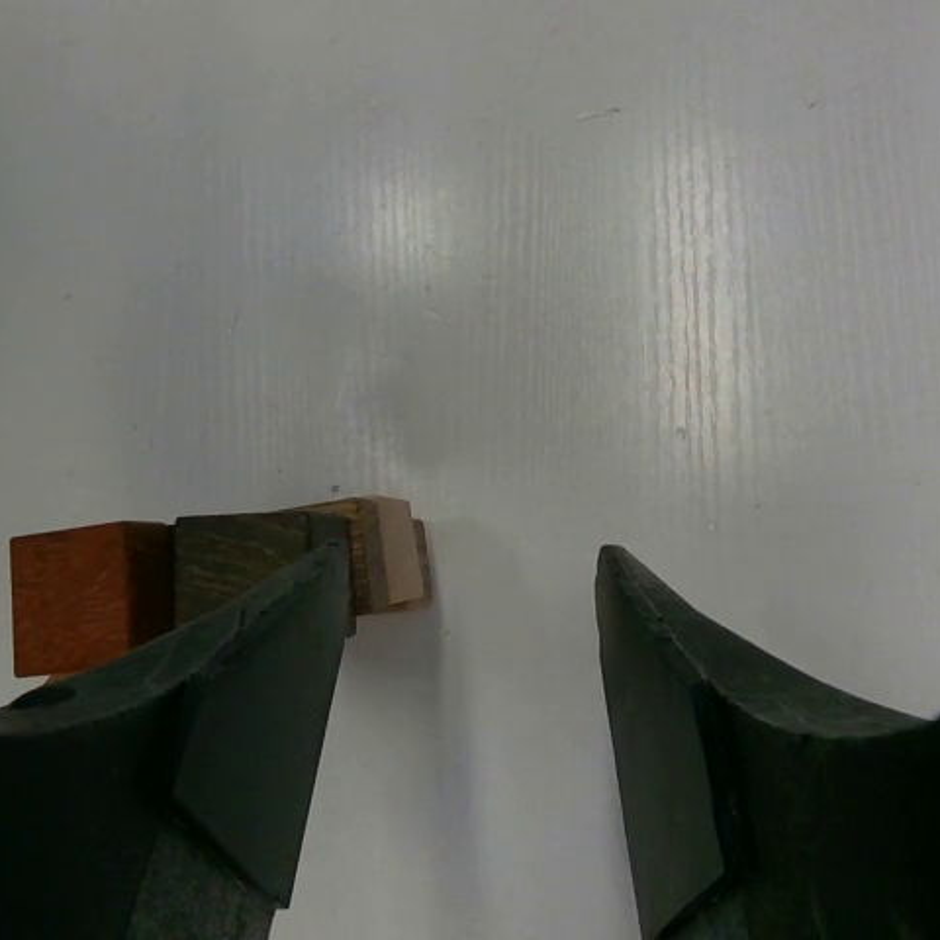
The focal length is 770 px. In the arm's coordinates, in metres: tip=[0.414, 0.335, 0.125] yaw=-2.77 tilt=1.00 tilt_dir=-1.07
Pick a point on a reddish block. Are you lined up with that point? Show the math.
Reddish block: pixel (93, 588)
Where the gripper would land if lowered straight down: (549, 558)
Offset right in the picture ≈ -0.077 m
Offset up in the picture ≈ -0.005 m
Picture right, in the arm's axes = (cos(yaw), sin(yaw)) = (cos(-2.77), sin(-2.77)) = (-0.932, -0.363)
Picture up, in the arm's axes = (-sin(yaw), cos(yaw)) = (0.363, -0.932)
Move = offset right × picture right + offset up × picture up = -0.077 × (-0.932, -0.363) + (-0.005) × (0.363, -0.932) = (0.070, 0.033) m
New position = tip + move = (0.414, 0.335) + (0.070, 0.033) = (0.484, 0.368) m
Length of the move = √(0.070² + 0.033²) = 0.077 m
Lined up (within 0.02 m)? 0.077 ≥ 0.02, so no
